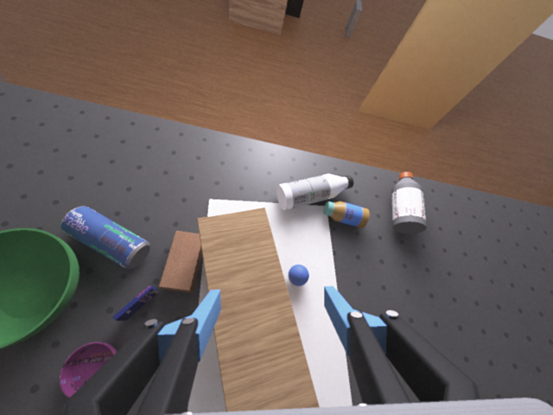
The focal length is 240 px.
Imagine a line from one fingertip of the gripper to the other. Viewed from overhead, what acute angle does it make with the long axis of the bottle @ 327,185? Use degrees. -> 18
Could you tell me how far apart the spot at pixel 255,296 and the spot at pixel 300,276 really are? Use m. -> 0.153
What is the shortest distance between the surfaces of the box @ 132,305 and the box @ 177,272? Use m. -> 0.008
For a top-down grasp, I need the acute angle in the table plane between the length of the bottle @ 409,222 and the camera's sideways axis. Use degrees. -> 78
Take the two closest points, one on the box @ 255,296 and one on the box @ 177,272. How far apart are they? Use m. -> 0.005
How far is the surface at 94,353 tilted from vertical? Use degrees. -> 90
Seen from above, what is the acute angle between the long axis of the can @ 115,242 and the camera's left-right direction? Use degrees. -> 27
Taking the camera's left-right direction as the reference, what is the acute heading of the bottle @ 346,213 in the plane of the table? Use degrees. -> 12
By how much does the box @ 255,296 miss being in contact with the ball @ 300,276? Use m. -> 0.042
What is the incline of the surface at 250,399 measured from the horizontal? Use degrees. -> 0
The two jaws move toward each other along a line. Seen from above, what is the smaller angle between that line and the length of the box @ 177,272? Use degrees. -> 82
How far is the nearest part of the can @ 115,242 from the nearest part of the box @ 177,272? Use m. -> 0.038
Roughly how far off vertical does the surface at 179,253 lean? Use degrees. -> 90
